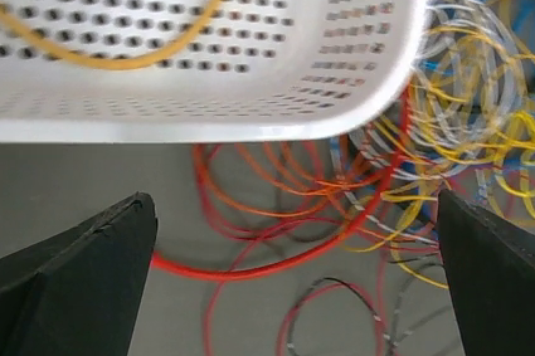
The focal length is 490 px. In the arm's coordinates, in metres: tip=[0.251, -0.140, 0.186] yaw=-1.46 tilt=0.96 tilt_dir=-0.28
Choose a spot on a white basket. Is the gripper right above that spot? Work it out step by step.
White basket: at (311, 44)
Going straight down, the gripper lands at: (165, 168)
Offset right in the image ≈ 0.090 m
Offset up in the image ≈ 0.079 m
Image right, in the arm's axes = (cos(yaw), sin(yaw)) = (cos(-1.46), sin(-1.46)) = (0.111, -0.994)
Image up, in the arm's axes = (-sin(yaw), cos(yaw)) = (0.994, 0.111)
Move = offset right × image right + offset up × image up = 0.090 × (0.111, -0.994) + 0.079 × (0.994, 0.111) = (0.089, -0.081) m
New position = tip + move = (0.251, -0.140) + (0.089, -0.081) = (0.340, -0.221) m
Length of the move = √(0.089² + (-0.081)²) = 0.120 m
Lined up (within 0.02 m)? 0.120 ≥ 0.02, so no
